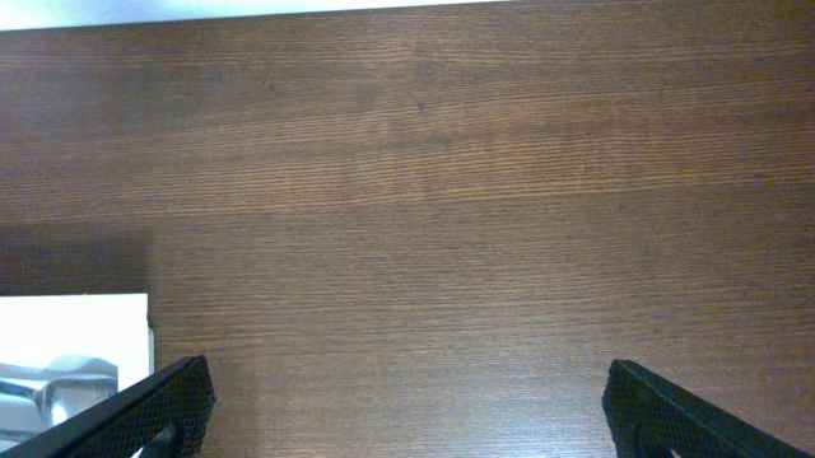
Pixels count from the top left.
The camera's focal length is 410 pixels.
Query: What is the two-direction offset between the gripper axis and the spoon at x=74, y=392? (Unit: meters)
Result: Left by 0.227 m / down by 0.149 m.
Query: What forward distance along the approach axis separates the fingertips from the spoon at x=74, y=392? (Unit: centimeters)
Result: 13.5 cm.
